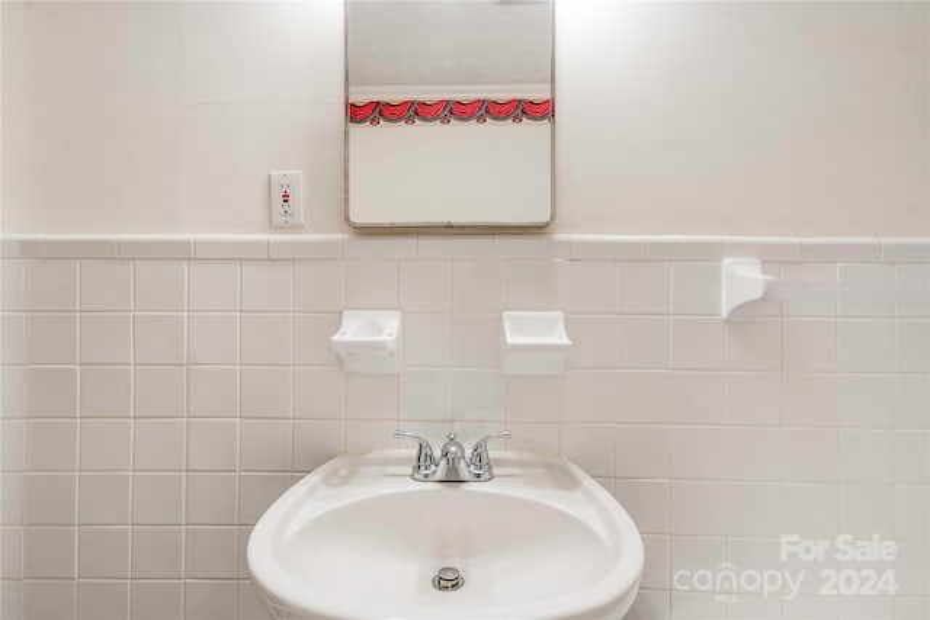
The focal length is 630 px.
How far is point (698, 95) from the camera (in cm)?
130.9
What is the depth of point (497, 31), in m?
1.297
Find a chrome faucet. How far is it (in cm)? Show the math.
Position in the image: (452, 459)
Edge pixels: (414, 461), (490, 459)
Size in pixels = √((490 − 414)² + (461 − 459)²) = 76 px
Actual size ≈ 14.6 cm
Distance from the camera = focal length × actual size ÷ size in pixels = 630 × 14.6 ÷ 76 = 121.0 cm
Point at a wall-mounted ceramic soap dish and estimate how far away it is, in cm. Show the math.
Position in the image: (369, 341)
Edge pixels: (336, 333), (400, 350)
Size in pixels = √((400 − 336)² + (350 − 333)²) = 66 px
Actual size ≈ 13.4 cm
Distance from the camera = focal length × actual size ÷ size in pixels = 630 × 13.4 ÷ 66 = 127.9 cm
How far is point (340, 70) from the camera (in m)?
1.326
